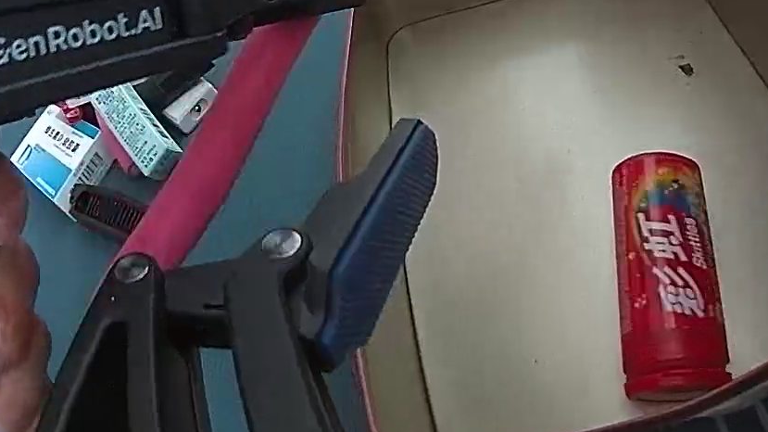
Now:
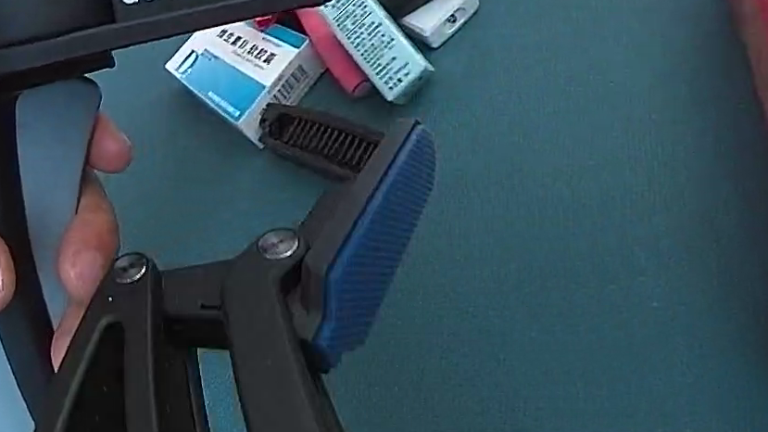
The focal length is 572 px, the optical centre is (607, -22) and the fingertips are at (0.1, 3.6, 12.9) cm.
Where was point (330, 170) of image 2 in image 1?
[121, 238]
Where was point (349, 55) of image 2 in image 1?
[119, 141]
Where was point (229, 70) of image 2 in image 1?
[50, 159]
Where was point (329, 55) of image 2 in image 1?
[112, 142]
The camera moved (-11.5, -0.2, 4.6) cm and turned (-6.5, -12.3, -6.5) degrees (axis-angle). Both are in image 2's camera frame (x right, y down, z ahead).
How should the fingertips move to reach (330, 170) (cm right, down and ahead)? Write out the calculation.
Match in image 1: (121, 238)
Lens distortion: too large to triangulate
Depth by eye: about 22.7 cm
Right of the camera: about -12.6 cm
Down from the camera: about 8.7 cm
Offset = (right, down, depth) - fingertips = (-12.6, 8.7, 22.7) - (0.1, 3.6, 12.9) = (-12.7, 5.1, 9.8) cm
Would the fingertips close on that exact spot? no
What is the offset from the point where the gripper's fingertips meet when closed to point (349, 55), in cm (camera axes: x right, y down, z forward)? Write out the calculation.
Match in image 1: (119, 141)
Lens distortion: too large to triangulate
Depth by eye: about 27.0 cm
Right of the camera: about -13.2 cm
Down from the camera: about 3.9 cm
Offset = (right, down, depth) - fingertips = (-13.2, 3.9, 27.0) - (0.1, 3.6, 12.9) = (-13.3, 0.3, 14.1) cm
Would the fingertips close on that exact spot? no
